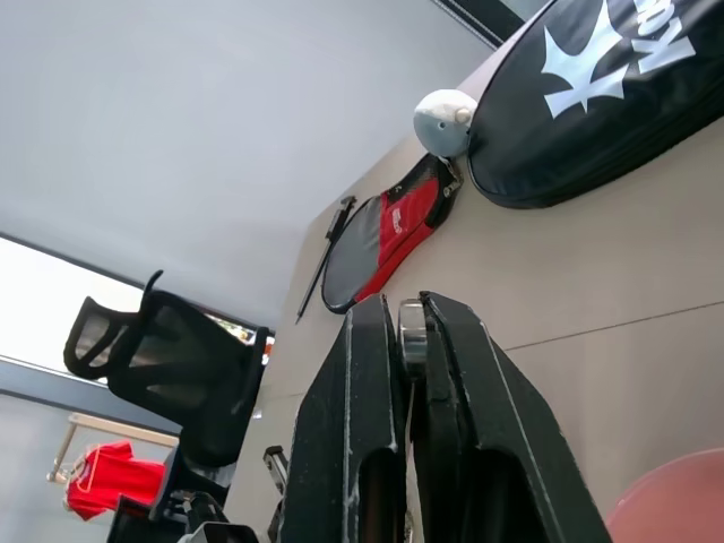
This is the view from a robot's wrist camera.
distance from camera to the surface at x=610, y=70: 0.31 metres
depth at the surface at x=649, y=188: 0.26 metres
the surface at x=649, y=188 → the surface at x=663, y=475 length: 0.16 metres
